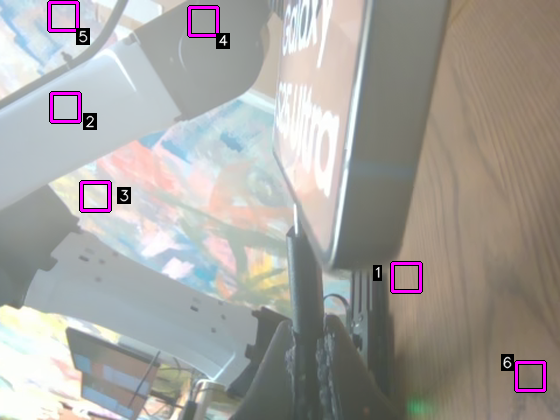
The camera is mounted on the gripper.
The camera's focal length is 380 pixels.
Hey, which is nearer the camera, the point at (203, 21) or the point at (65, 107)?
The point at (203, 21).
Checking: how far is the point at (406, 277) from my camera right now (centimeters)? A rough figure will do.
Approximately 46 cm.
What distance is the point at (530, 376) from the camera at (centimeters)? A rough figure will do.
Approximately 26 cm.
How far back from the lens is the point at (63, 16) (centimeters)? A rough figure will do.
Approximately 79 cm.
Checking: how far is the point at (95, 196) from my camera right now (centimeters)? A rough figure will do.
Approximately 115 cm.
